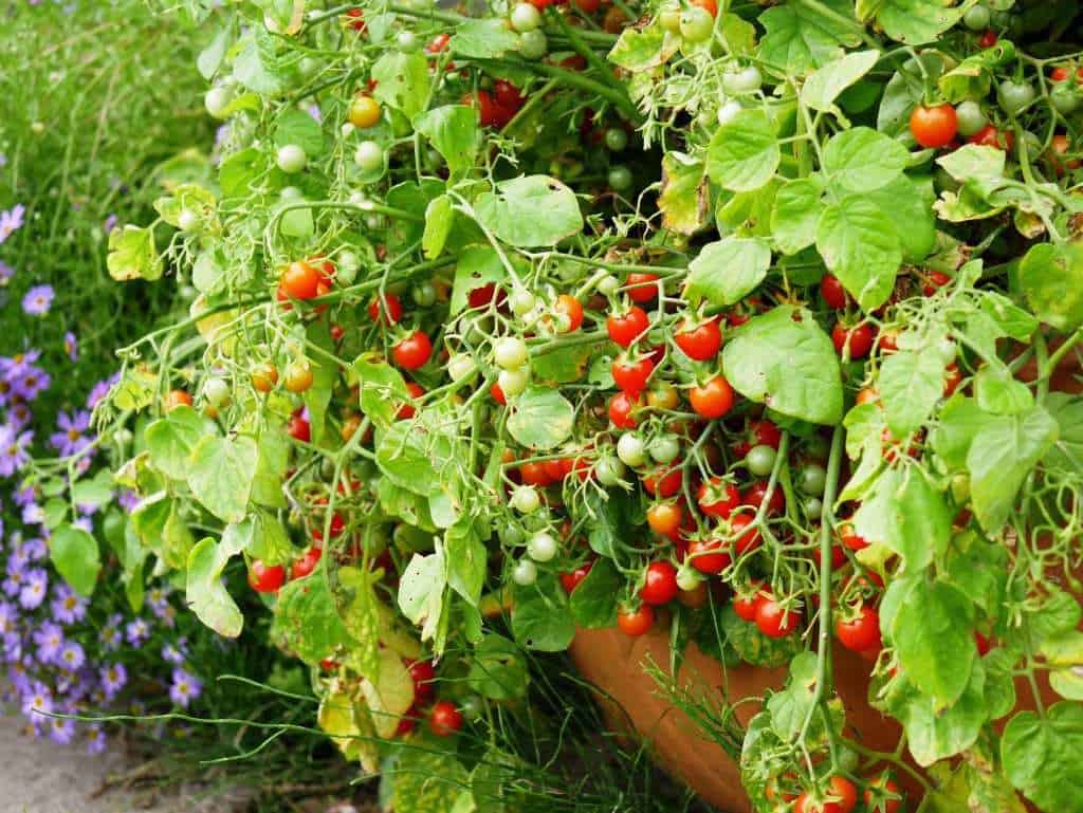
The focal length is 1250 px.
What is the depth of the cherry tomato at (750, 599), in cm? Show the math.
Opposite edges: (751, 581), (751, 622)
Real span: about 3.1 cm
Span in the image = 622 - 581 = 41 px
Depth = focal length * real span / span in the image = 1250 * 3.1 / 41 = 94.5 cm
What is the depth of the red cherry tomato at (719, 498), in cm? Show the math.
Opposite edges: (696, 498), (742, 498)
Real span: about 3.5 cm
Span in the image = 742 - 696 = 46 px
Depth = focal length * real span / span in the image = 1250 * 3.5 / 46 = 95.1 cm
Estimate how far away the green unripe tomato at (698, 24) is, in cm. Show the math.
Opposite edges: (696, 5), (696, 43)
Real span: about 2.9 cm
Span in the image = 43 - 5 = 38 px
Depth = focal length * real span / span in the image = 1250 * 2.9 / 38 = 95.4 cm
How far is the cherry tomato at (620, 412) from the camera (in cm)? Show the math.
Opposite edges: (622, 392), (622, 429)
Real span: about 2.9 cm
Span in the image = 429 - 392 = 37 px
Depth = focal length * real span / span in the image = 1250 * 2.9 / 37 = 98.0 cm
